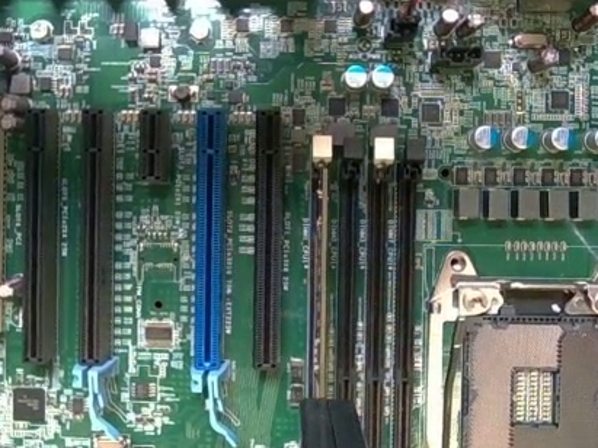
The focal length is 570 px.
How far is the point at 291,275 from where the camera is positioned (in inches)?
8.19

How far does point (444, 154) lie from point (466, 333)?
2.54 inches

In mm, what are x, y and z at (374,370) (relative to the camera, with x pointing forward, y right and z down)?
(208, 27, 52)

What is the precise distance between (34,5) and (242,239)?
115 millimetres

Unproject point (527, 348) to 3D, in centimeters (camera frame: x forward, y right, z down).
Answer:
(20.8, 8.1, 4.4)

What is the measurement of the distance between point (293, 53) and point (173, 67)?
1.72 inches

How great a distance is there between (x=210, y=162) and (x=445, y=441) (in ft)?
0.43

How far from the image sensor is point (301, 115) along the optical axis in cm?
20.6

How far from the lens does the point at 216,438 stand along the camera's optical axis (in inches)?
8.28

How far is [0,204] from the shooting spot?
202 millimetres

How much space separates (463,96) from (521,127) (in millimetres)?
23

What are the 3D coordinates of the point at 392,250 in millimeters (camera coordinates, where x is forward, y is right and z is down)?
(207, 33, 9)

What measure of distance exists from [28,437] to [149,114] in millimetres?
127

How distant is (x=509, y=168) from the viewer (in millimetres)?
207

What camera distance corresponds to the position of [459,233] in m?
0.21

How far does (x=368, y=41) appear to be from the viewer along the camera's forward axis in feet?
0.67

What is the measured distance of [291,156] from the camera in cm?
20.6

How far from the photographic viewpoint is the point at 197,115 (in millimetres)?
198
